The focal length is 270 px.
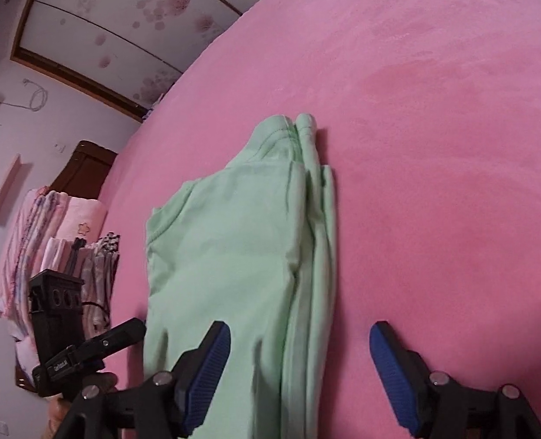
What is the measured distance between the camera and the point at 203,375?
0.08 m

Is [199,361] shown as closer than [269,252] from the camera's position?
Yes

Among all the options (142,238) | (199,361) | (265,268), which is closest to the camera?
(199,361)

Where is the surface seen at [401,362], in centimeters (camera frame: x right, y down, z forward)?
(4.0, 4.3, 6.6)

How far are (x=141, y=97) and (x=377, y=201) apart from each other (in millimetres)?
2652

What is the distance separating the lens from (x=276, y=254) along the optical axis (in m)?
0.13

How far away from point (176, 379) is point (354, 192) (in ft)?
0.35

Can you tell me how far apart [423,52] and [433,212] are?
0.11m

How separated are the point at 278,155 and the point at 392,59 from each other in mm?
102

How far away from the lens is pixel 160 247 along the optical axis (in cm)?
23.9

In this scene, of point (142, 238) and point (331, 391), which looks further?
point (142, 238)

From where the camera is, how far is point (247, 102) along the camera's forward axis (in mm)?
275

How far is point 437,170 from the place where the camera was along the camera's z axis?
9.4 cm

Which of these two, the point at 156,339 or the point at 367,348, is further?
the point at 156,339

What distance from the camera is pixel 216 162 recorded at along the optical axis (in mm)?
264

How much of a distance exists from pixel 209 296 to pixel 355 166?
0.393 feet

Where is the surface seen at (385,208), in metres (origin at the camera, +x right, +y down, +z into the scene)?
(0.049, -0.005, 0.106)

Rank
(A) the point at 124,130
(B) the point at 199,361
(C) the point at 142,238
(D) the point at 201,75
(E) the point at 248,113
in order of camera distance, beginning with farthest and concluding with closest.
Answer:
(A) the point at 124,130
(D) the point at 201,75
(C) the point at 142,238
(E) the point at 248,113
(B) the point at 199,361

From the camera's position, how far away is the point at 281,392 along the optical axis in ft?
0.32

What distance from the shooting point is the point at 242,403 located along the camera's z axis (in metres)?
0.11

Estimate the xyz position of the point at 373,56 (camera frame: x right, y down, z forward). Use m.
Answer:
(0.068, -0.120, 0.154)

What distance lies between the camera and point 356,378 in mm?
85
